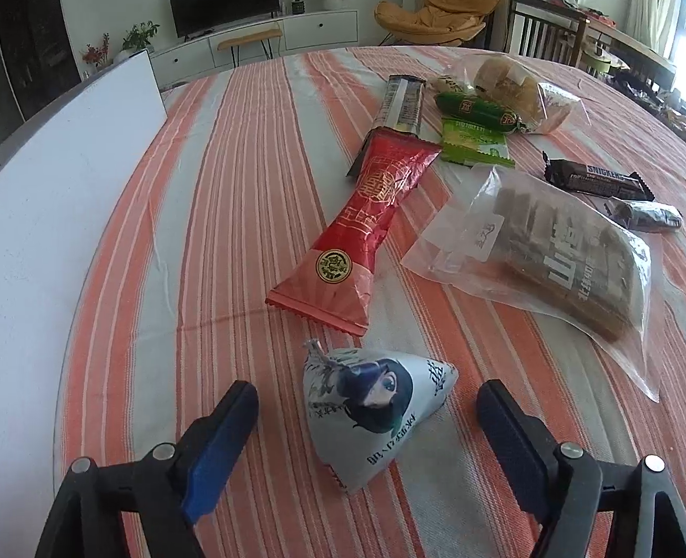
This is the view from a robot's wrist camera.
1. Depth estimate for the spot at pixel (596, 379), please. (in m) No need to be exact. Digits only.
0.11
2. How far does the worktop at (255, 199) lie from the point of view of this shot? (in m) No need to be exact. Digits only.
0.19
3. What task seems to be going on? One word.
Grasping
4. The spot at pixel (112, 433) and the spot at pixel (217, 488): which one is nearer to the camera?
spot at pixel (217, 488)
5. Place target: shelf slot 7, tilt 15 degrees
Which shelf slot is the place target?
The place target is shelf slot 7.
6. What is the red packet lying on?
A striped cloth
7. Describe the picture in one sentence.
A two-fingered gripper reaches toward a small white wrapped item on a striped cloth, with several other packaged snacks lying further back in a room.
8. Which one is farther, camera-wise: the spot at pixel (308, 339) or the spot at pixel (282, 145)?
spot at pixel (282, 145)
